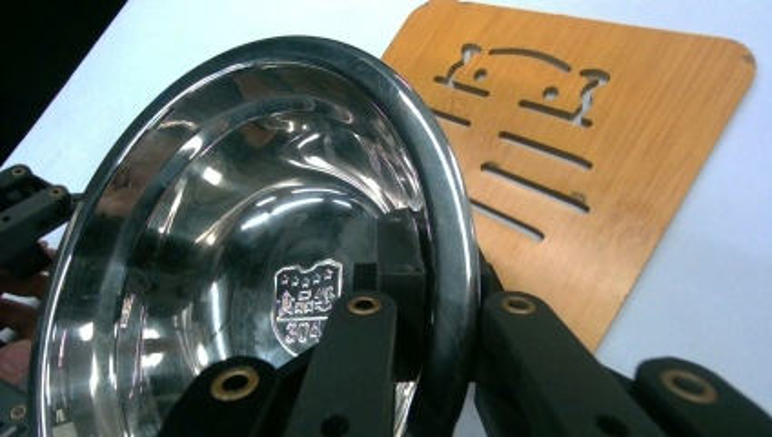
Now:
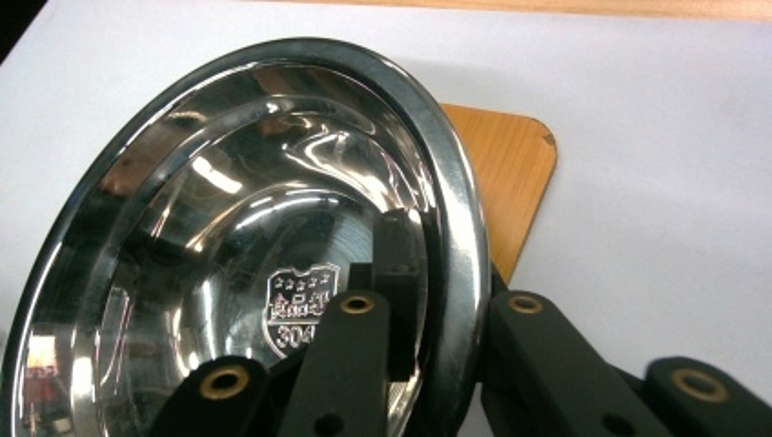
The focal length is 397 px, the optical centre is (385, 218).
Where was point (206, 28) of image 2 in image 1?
out of view
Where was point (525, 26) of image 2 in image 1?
out of view
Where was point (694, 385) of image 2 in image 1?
on the gripper
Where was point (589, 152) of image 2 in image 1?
out of view
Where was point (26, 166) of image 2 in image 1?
[173, 74]
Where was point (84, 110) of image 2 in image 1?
[229, 26]
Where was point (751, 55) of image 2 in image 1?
out of view
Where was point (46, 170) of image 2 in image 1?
hidden
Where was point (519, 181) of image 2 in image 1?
[710, 97]
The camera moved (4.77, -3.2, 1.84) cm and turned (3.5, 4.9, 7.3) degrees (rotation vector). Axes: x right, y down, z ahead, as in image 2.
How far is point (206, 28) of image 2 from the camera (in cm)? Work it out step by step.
Match in image 1: out of view, so can't triangulate
Estimated depth ≈ 23.2 cm
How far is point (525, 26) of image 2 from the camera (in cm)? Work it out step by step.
Match in image 1: out of view, so can't triangulate
Estimated depth ≈ 14.2 cm
